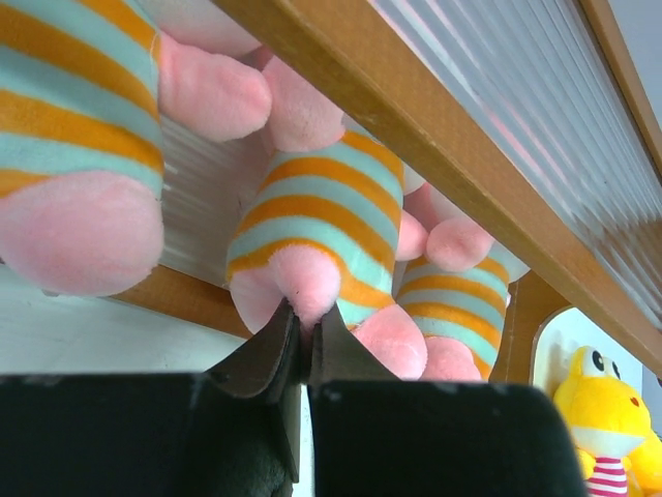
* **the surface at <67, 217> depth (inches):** 4
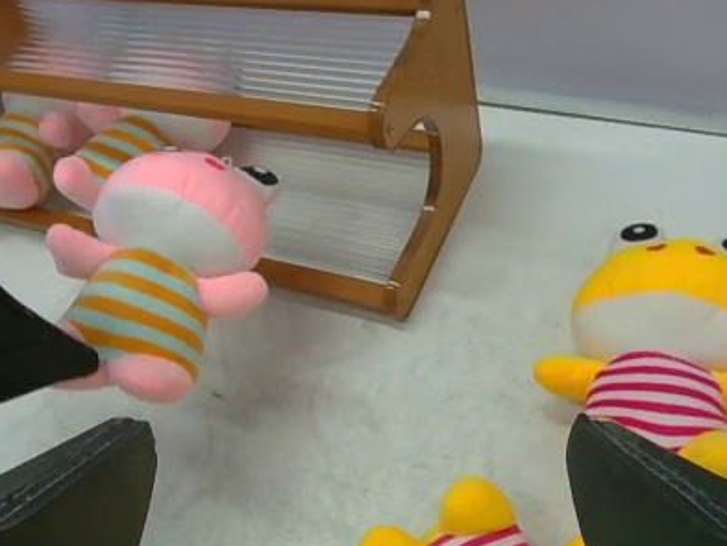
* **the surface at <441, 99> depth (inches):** 21
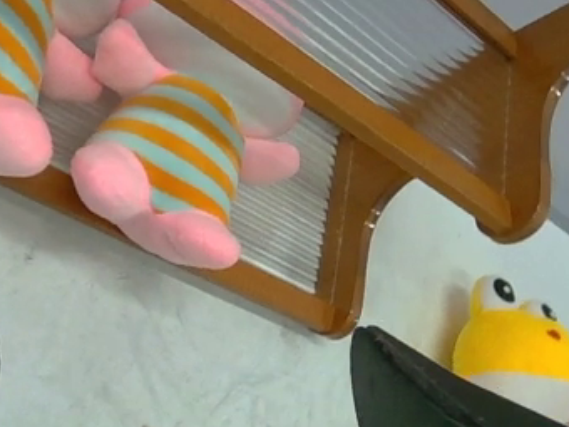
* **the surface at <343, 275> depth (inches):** 19
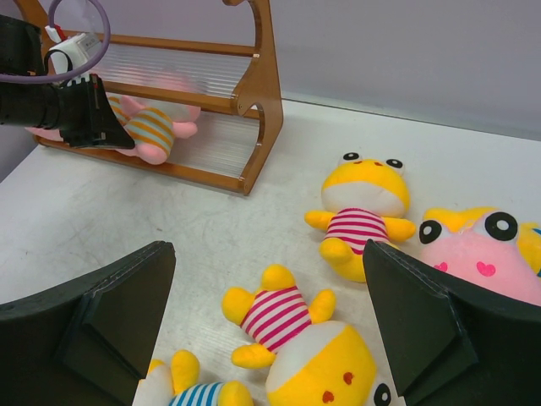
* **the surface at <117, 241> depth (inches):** 21
